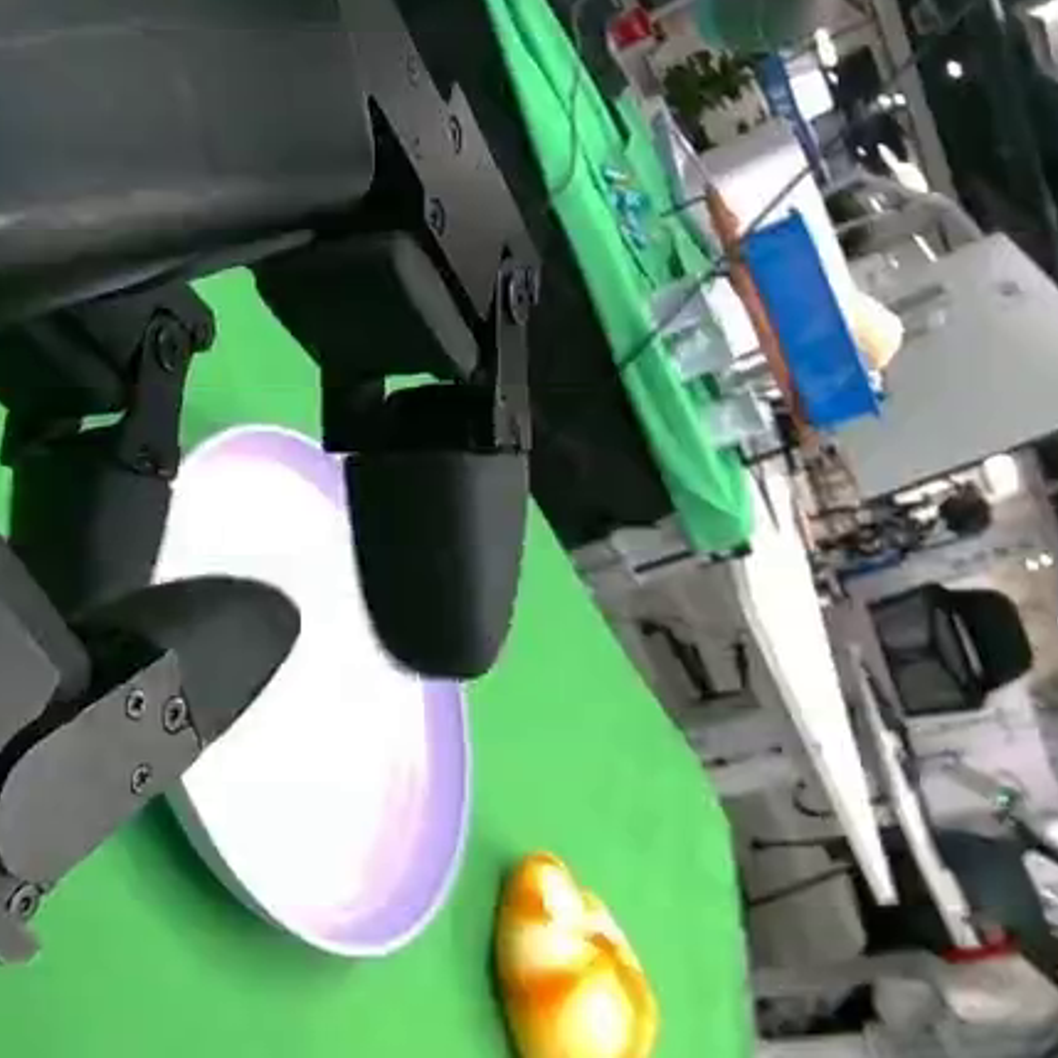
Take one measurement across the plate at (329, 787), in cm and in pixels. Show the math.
Physical size ~ 19.8 cm
Opposite edges: (297, 434), (331, 953)
Size in pixels = sqrt((331 - 297)**2 + (953 - 434)**2) = 520 px
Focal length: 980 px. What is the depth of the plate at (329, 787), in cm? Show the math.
Distance = focal length * physical size / size in pixels = 980 * 19.8 / 520 = 37.3 cm
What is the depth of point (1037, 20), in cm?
430.6
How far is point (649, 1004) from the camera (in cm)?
44.7
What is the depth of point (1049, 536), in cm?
400.6
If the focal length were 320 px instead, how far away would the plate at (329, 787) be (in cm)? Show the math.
Distance = focal length * physical size / size in pixels = 320 * 19.8 / 520 = 12.2 cm
